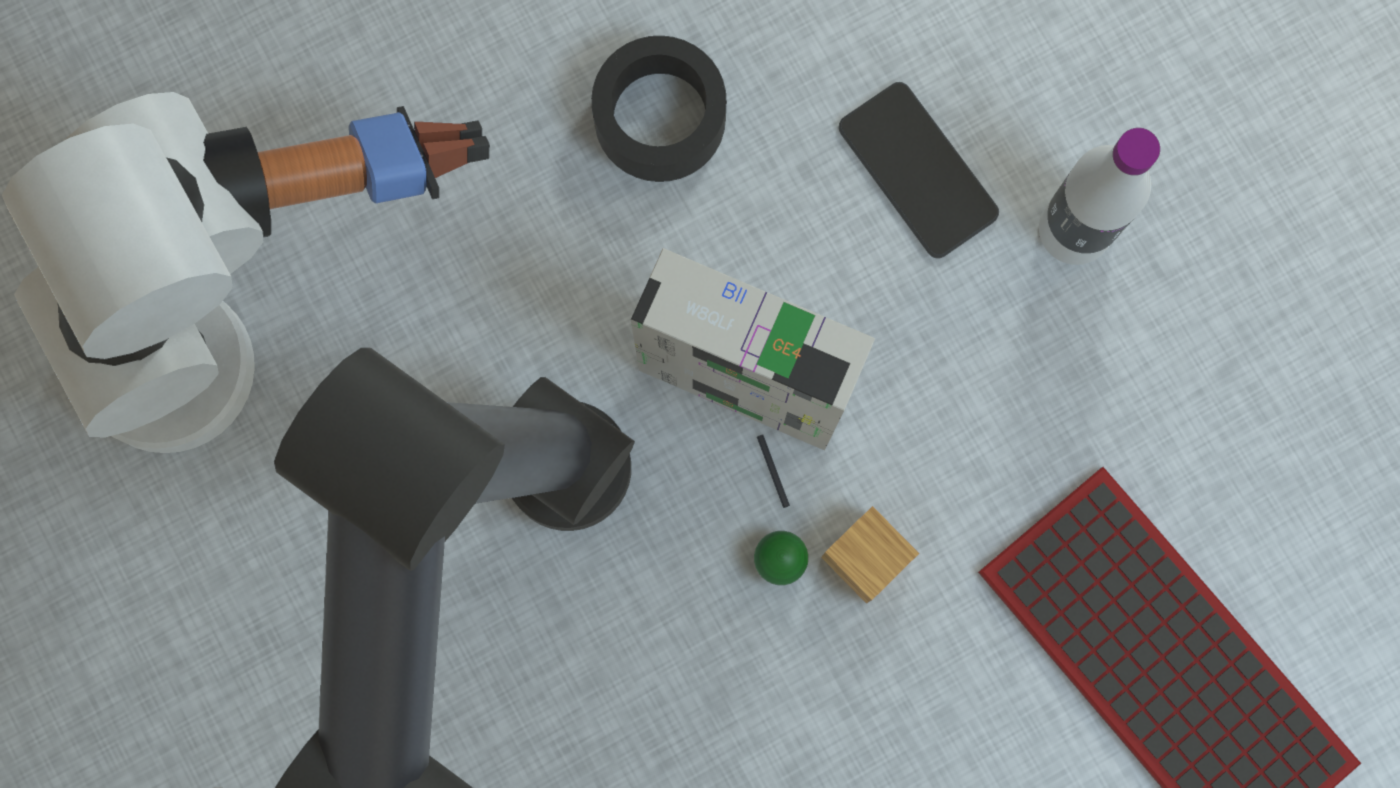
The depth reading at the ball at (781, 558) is 1.51 meters.
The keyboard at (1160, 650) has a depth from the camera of 1.52 meters.
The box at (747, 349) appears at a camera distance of 1.36 meters.
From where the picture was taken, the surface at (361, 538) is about 0.95 meters away.
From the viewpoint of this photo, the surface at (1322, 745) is 1.51 meters away.
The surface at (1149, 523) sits 1.54 meters from the camera.
